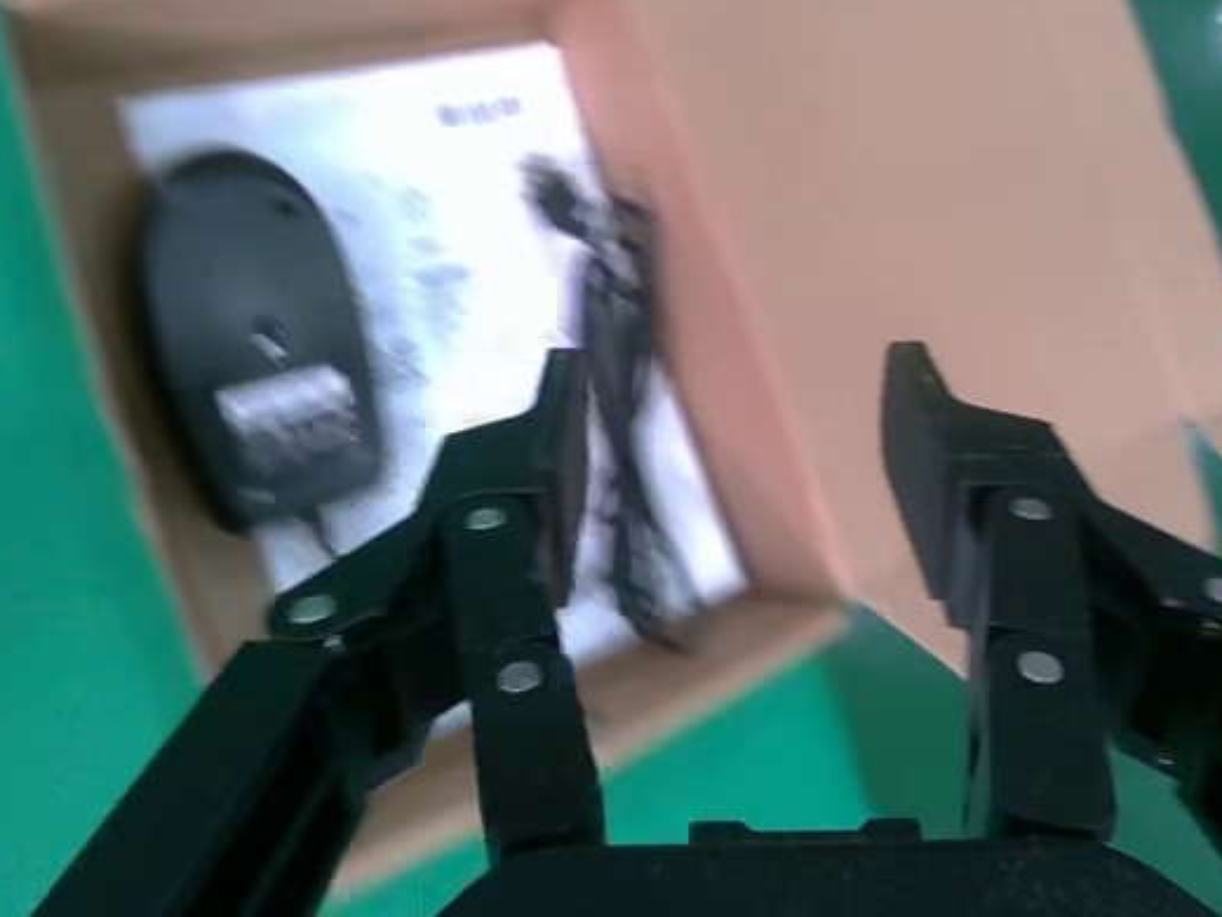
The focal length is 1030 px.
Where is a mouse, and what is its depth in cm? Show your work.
Location: (254, 356)
Endpoints: (207, 151), (304, 522)
Apparent span = √((304 - 207)² + (522 - 151)²) = 383 px
True span ≈ 10.5 cm
Distance from the camera = focal length · true span / apparent span = 1030 · 10.5 / 383 = 28.2 cm
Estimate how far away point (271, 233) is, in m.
0.28
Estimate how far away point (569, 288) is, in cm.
34.5
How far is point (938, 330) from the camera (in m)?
0.34
